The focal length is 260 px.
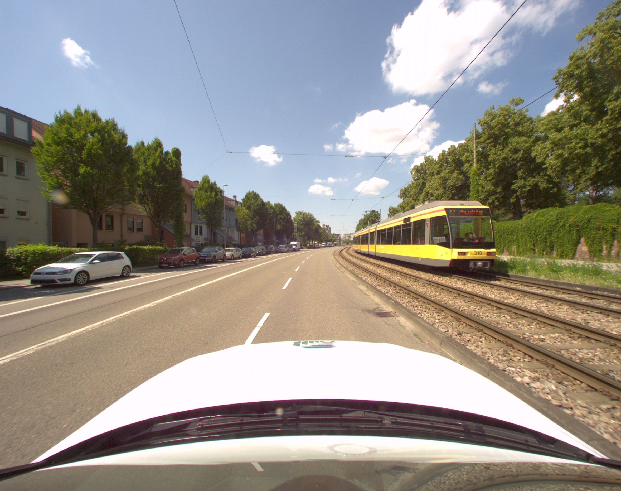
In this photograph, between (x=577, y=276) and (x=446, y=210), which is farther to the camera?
(x=446, y=210)

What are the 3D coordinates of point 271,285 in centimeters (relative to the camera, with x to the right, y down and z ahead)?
(-147, 149, 955)

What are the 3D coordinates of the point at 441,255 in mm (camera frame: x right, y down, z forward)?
(5675, 439, 11130)

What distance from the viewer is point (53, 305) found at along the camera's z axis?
23.7 feet

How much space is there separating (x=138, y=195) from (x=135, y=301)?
779 inches

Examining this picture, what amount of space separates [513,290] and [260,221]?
48.3 m

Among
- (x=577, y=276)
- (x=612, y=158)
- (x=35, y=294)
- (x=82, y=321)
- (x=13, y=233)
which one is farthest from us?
(x=13, y=233)

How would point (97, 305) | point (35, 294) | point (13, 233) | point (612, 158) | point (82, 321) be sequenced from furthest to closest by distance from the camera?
point (13, 233) → point (612, 158) → point (35, 294) → point (97, 305) → point (82, 321)

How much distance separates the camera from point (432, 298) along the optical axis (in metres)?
6.57

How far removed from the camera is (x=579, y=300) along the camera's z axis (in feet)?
21.1

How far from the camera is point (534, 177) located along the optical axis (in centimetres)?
2377

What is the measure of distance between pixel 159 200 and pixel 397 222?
22018 mm

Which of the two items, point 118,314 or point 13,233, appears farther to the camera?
point 13,233

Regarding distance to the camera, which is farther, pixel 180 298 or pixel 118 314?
pixel 180 298

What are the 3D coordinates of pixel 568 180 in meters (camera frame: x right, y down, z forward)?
(21.86, -5.42, 21.62)

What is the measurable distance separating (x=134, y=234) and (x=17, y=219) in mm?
9916

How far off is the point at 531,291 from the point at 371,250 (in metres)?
17.2

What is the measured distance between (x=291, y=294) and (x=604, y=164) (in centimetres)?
1997

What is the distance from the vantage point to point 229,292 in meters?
8.28

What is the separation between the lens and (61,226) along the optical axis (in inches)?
833

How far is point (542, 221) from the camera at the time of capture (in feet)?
54.3

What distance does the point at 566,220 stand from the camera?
15.0 metres

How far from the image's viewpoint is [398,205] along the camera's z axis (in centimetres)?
6345
